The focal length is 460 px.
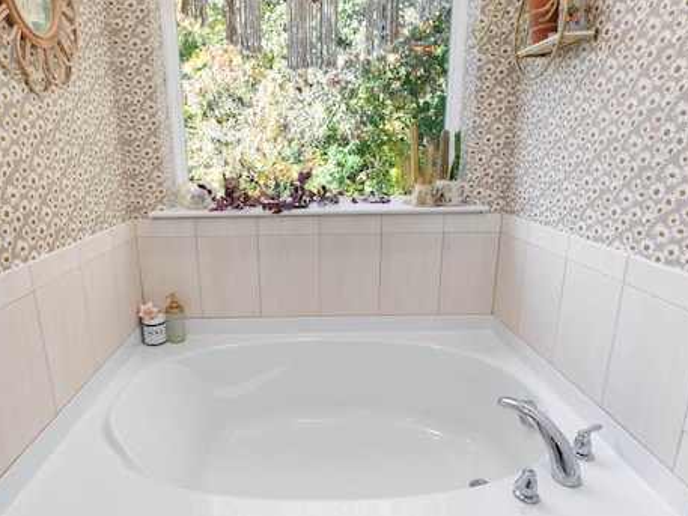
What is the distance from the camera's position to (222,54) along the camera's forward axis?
1.85m

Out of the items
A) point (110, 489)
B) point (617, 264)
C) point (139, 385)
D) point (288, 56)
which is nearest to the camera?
point (110, 489)

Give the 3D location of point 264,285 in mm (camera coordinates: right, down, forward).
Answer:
(-331, 111, 1849)

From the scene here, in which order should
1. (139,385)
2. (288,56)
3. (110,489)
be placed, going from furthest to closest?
(288,56), (139,385), (110,489)

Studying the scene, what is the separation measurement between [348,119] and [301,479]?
4.64 ft

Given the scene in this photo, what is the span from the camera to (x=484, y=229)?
6.12 ft

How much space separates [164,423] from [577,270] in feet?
4.52

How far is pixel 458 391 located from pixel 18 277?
1.53 meters

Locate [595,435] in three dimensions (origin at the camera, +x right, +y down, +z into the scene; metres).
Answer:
(0.66, 0.47, 1.29)

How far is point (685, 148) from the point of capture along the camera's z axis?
3.33 feet

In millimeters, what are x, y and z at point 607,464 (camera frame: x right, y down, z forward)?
(637, 506, 1184)

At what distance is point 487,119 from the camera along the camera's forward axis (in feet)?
5.85

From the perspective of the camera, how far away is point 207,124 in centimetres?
191

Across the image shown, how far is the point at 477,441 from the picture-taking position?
5.80 ft

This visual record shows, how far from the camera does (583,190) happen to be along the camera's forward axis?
1.36 metres

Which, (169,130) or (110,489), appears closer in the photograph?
(110,489)

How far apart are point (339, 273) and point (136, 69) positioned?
108 centimetres

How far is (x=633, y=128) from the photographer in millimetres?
1160

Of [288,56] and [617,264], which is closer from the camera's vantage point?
[617,264]

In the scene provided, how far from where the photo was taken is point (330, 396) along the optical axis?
1.91m

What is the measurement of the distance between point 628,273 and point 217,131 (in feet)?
5.03

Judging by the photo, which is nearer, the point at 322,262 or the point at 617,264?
the point at 617,264

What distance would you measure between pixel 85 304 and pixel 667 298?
1.51 m
